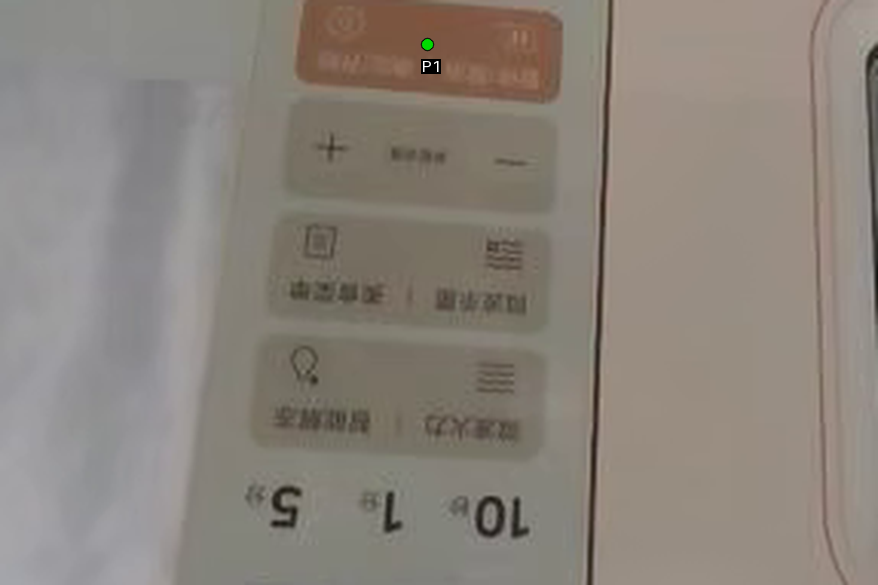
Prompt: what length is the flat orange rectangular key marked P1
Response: Maybe 2.3 inches.

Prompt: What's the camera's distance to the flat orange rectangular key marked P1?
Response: Estimated at 10.7 inches.

